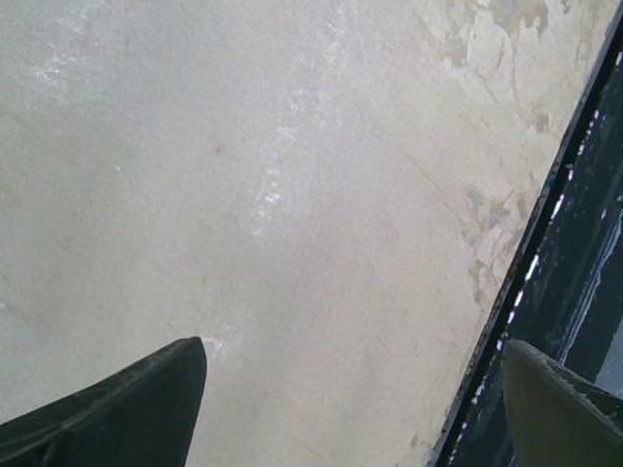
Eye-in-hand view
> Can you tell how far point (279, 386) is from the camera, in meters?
0.299 meters.
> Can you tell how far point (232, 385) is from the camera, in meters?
0.288 meters.
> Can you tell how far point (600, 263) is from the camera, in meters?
0.385 meters.
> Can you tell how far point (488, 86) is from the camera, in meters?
0.329 meters.
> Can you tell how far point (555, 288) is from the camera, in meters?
0.373 meters.
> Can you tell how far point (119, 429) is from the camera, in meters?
0.101 meters.
